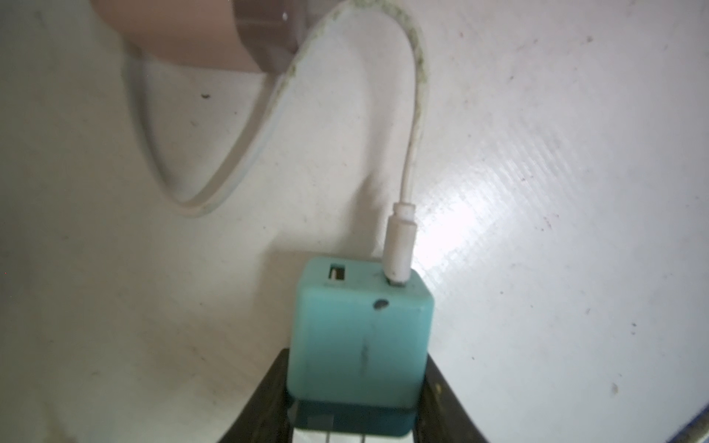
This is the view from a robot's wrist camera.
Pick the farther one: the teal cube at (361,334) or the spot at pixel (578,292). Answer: the spot at pixel (578,292)
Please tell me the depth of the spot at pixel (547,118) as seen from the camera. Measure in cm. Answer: 9.0 cm
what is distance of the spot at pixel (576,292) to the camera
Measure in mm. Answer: 105 mm
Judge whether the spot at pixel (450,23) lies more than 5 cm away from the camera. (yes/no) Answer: yes
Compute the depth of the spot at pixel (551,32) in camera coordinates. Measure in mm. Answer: 85 mm
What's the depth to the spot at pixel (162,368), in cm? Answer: 9.4 cm
